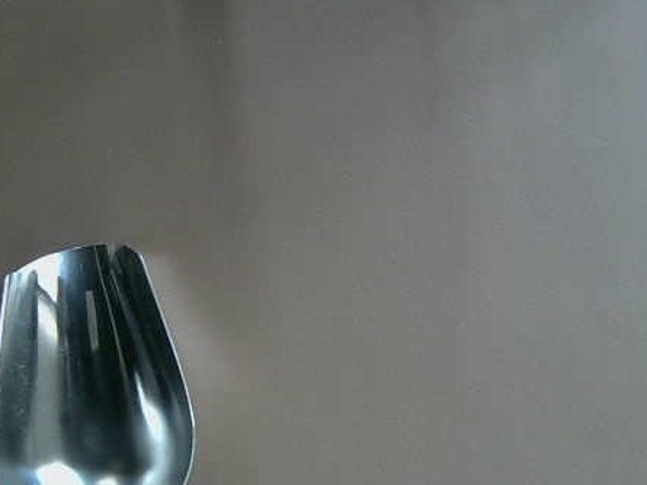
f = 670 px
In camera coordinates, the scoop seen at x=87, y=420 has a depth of 31 centimetres.
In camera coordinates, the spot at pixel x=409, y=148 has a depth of 35 centimetres.
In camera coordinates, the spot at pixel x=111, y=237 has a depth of 35 centimetres.
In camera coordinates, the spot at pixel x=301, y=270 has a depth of 34 centimetres.
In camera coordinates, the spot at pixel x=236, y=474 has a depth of 34 centimetres.
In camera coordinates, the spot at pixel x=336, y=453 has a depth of 34 centimetres.
